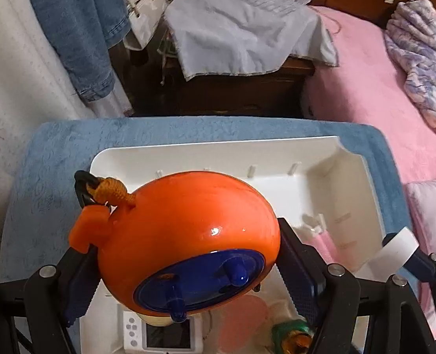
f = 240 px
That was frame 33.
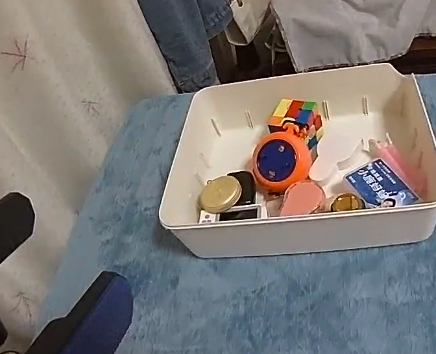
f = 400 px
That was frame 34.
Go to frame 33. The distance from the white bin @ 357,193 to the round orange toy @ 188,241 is 25 cm.
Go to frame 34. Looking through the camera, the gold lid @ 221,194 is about 49 cm away.
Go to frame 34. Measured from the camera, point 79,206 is 67 cm away.
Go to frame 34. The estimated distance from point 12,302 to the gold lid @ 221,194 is 34 cm.
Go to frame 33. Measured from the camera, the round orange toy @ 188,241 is 8 cm away.
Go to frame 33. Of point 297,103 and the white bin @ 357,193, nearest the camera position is the white bin @ 357,193.
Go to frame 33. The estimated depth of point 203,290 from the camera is 10 cm.
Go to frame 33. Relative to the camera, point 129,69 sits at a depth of 96 cm.
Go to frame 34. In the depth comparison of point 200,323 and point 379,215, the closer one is point 379,215.
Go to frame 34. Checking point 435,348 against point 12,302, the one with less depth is point 435,348.
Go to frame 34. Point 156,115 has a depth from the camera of 71 cm.
